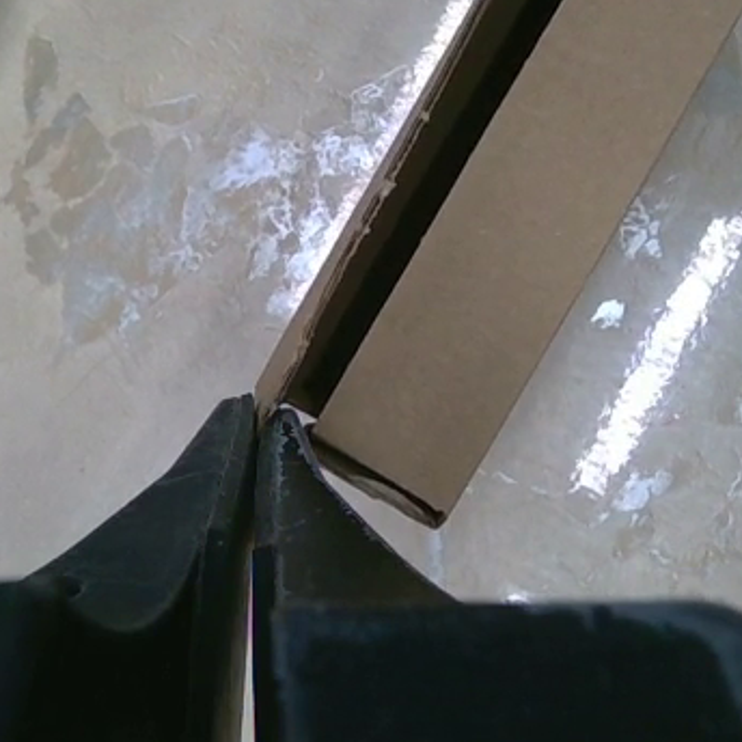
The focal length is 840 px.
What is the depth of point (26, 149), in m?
0.311
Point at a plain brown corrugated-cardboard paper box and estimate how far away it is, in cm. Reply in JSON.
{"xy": [417, 404], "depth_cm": 14.3}
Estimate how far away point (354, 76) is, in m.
0.297
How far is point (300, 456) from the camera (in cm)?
11.4
